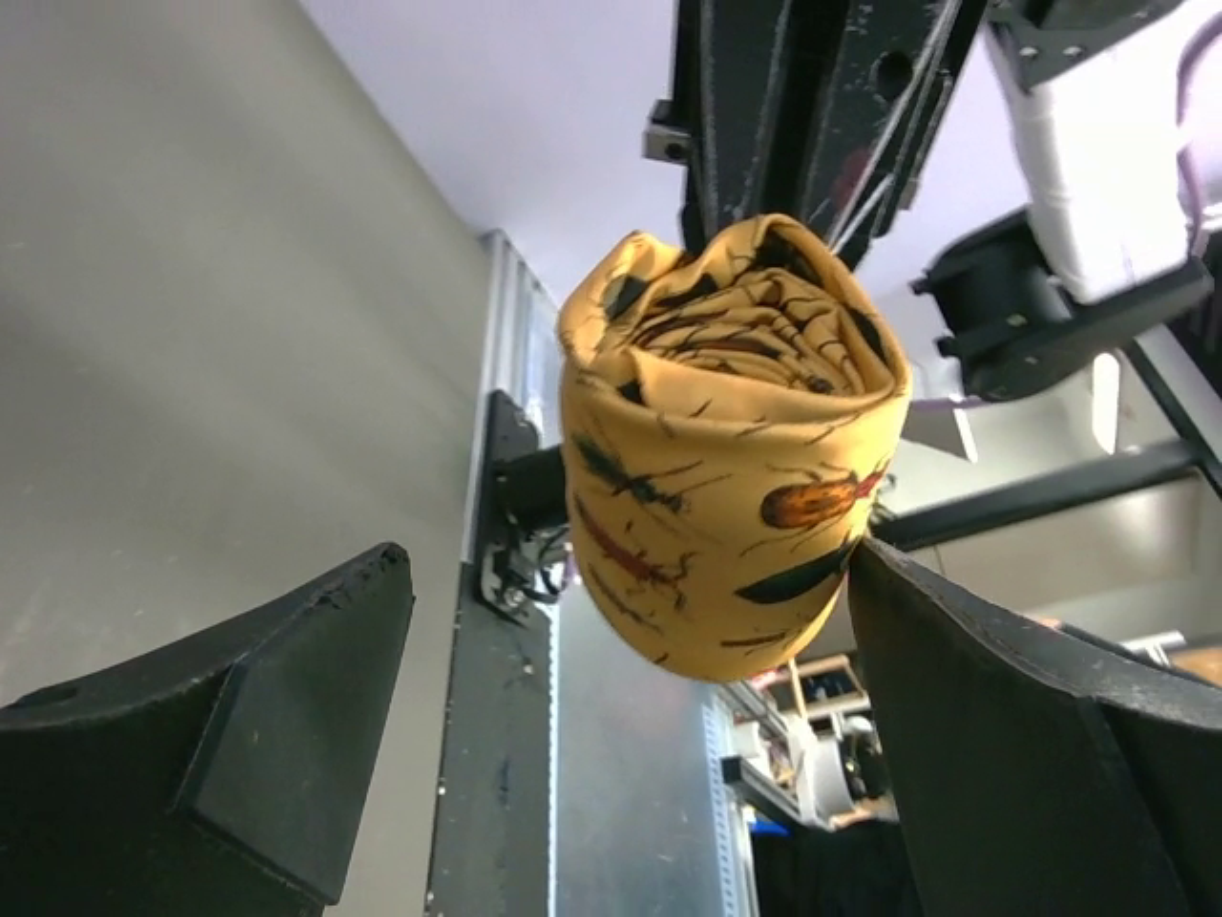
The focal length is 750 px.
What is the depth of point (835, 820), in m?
1.04
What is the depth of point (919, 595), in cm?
11.2
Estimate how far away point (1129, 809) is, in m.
0.06
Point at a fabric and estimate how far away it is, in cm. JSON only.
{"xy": [736, 386], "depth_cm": 10.8}
